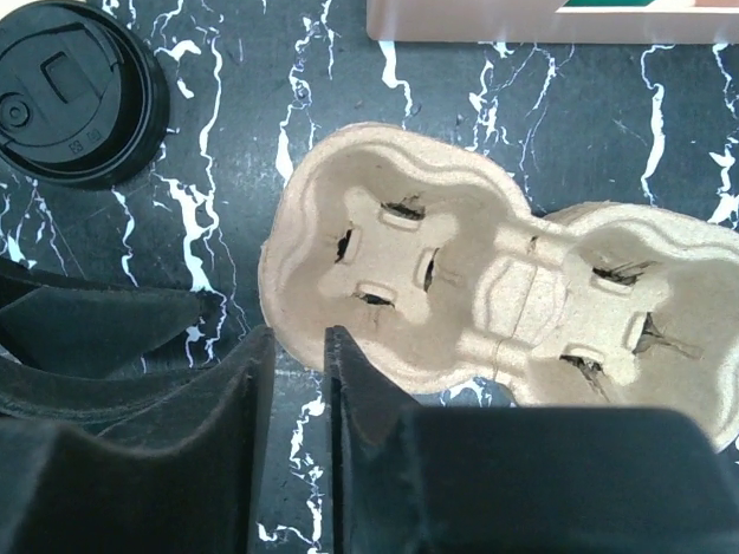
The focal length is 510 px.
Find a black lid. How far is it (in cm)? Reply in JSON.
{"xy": [69, 76], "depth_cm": 23.7}
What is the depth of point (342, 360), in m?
0.112
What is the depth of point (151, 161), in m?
0.278
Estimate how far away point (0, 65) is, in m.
0.235
